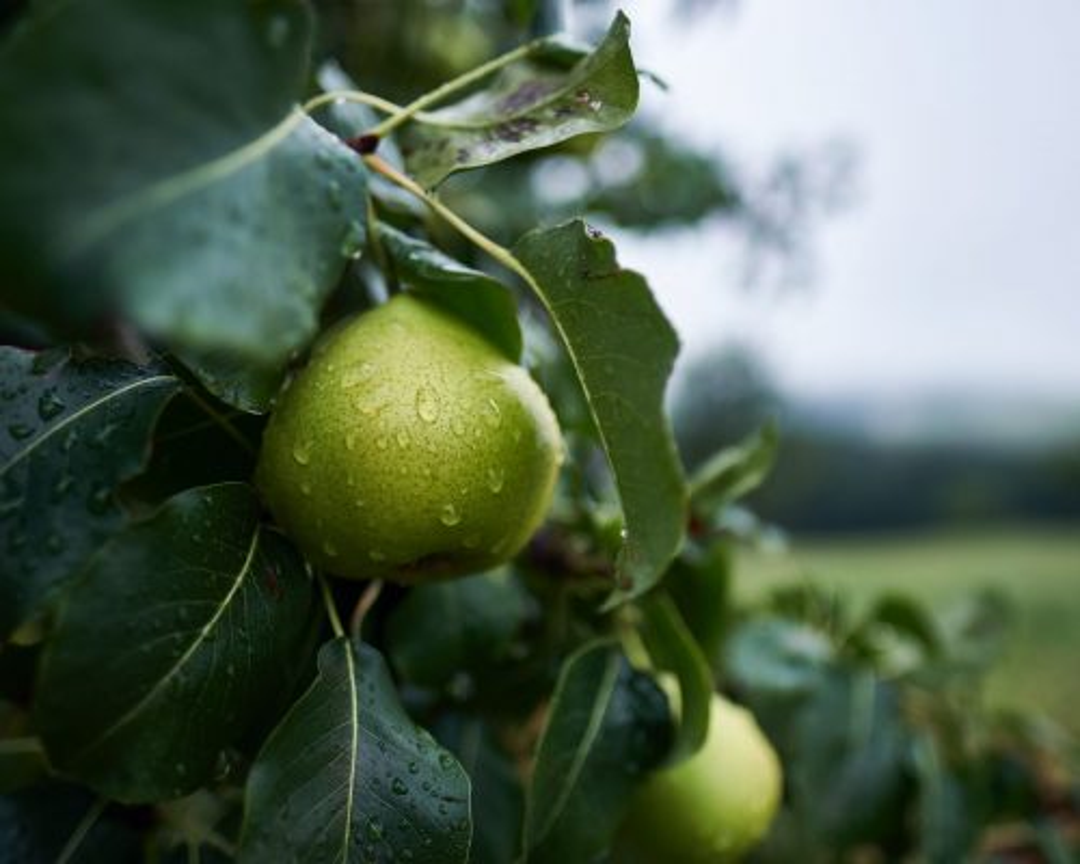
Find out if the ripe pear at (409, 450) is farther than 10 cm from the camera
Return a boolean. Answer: True
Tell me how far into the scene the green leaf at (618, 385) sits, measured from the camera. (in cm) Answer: Close to 32.1 cm.
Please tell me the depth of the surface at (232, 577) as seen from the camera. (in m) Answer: Looks like 0.317 m.
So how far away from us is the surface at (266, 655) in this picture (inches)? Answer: It's 12.6 in away.
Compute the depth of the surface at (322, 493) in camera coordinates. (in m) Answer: 0.321 m, roughly.
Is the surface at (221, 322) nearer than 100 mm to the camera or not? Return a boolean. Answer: False
